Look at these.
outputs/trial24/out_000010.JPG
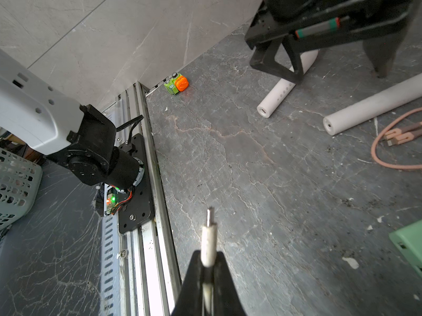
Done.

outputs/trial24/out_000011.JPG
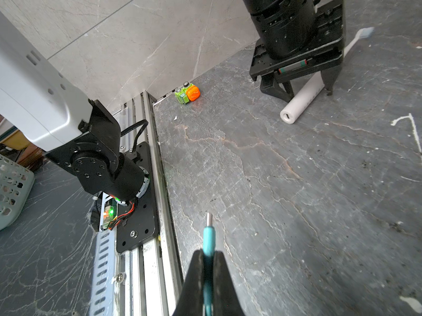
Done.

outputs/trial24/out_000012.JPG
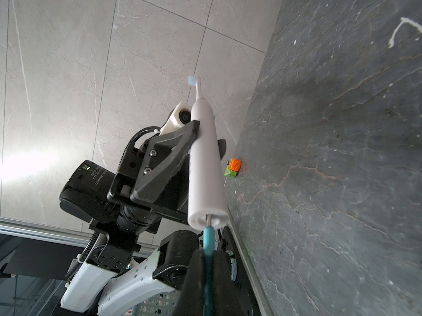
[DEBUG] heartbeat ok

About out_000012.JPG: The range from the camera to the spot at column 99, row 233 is 24.5 cm.
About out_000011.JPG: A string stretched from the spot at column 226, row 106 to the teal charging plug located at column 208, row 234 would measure 30.0 cm.
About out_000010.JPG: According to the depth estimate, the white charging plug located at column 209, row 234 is 7.7 cm from the camera.
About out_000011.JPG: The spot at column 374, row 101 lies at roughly 24.6 cm from the camera.
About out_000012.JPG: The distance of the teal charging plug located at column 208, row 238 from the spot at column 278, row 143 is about 26.5 cm.
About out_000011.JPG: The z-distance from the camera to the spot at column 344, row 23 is 18.3 cm.
